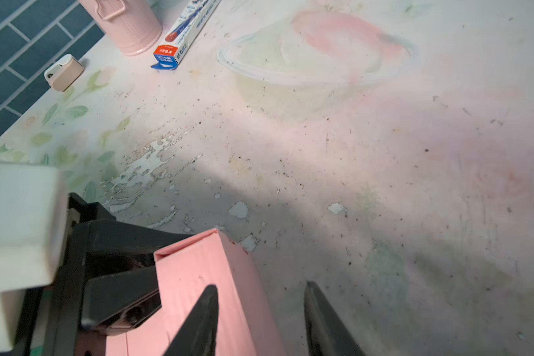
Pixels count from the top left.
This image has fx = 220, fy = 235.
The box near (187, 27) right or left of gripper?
left
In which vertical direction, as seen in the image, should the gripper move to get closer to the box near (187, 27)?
up
